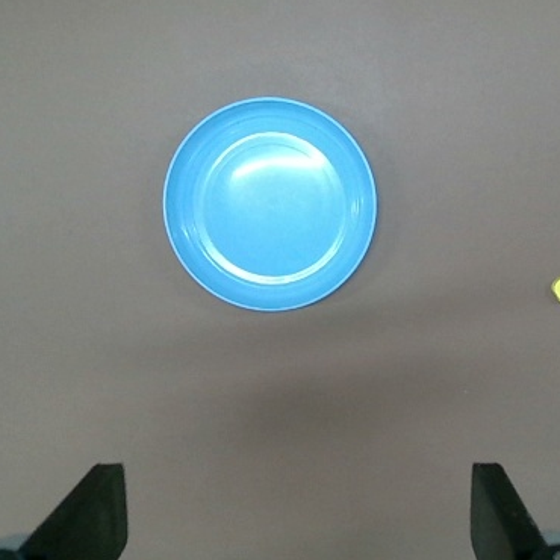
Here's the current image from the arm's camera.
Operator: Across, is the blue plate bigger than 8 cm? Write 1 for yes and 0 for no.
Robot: 1
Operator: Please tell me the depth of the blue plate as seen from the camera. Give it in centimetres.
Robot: 55.7 cm.
